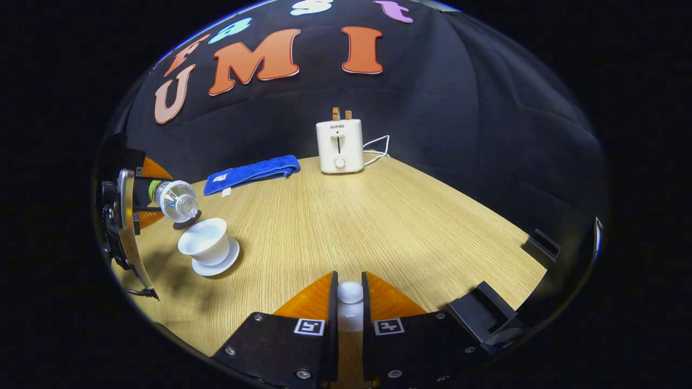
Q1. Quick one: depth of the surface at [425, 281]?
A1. Roughly 5.8 inches.

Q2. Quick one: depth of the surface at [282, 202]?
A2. Roughly 13.8 inches.

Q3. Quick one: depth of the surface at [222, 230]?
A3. Roughly 6.8 inches.

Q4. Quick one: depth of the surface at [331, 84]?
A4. Roughly 20.9 inches.

